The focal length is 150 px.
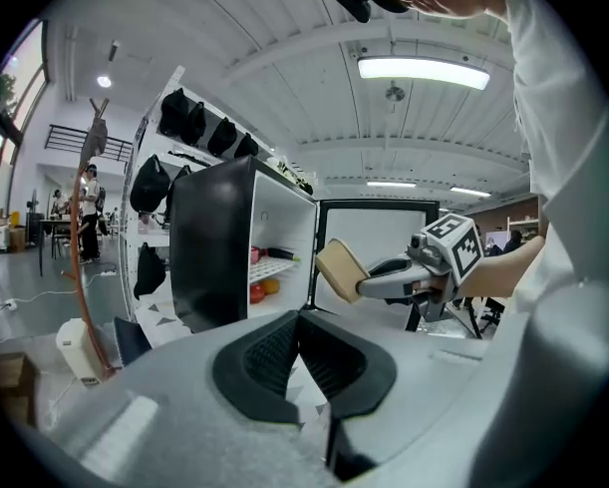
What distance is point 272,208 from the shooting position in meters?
0.643

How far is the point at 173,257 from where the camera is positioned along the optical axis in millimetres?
375

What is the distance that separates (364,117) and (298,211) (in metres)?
2.312

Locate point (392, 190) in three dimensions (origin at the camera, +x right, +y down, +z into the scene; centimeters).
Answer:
(267.6, -161.3, 407.4)

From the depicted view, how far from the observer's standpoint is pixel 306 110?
5.903ft

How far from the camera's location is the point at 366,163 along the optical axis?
3.195 meters

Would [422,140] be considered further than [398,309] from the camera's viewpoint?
Yes

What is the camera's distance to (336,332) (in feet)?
0.238

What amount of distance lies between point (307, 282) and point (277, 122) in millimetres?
2686

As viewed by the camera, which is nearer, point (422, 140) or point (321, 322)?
point (321, 322)

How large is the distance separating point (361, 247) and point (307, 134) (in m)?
2.852

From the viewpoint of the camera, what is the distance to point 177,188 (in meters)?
0.354

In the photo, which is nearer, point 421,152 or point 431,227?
point 431,227

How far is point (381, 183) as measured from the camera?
360.2 centimetres

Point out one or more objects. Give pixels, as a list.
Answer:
- wire shelf (263, 275)

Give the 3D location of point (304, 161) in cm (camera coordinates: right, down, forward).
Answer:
(1.1, -197.4, 330.1)

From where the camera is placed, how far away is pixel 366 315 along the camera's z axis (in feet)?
1.610

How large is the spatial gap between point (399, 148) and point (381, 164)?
1.029 metres
